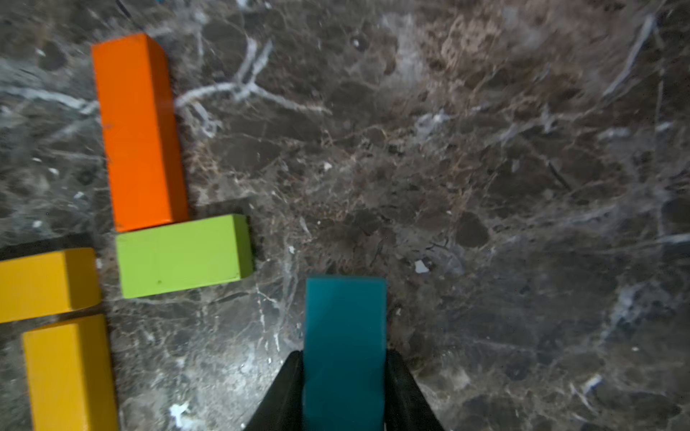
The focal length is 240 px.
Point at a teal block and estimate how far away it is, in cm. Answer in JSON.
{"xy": [345, 317], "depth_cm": 8.6}
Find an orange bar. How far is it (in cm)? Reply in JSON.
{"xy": [139, 131], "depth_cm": 11.9}
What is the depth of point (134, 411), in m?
0.131
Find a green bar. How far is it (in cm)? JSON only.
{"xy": [183, 257], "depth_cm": 11.6}
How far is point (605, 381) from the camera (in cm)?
11.7
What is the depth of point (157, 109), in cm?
12.0
